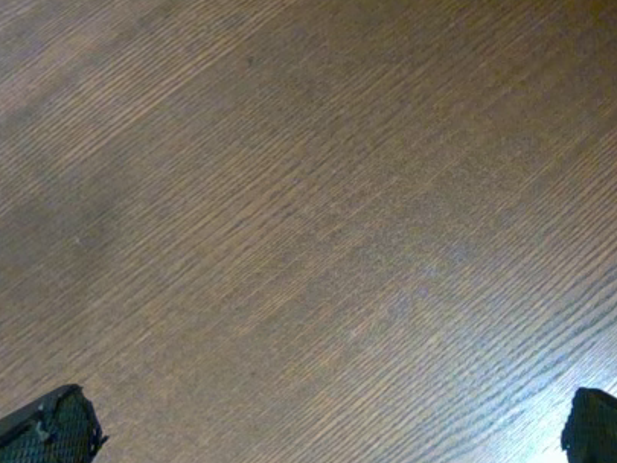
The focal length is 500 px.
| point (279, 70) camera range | 31.3 cm |
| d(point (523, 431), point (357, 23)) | 26.5 cm |
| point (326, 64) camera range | 31.3 cm |
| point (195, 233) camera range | 29.5 cm |
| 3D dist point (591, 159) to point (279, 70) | 20.1 cm |
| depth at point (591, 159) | 29.6 cm |
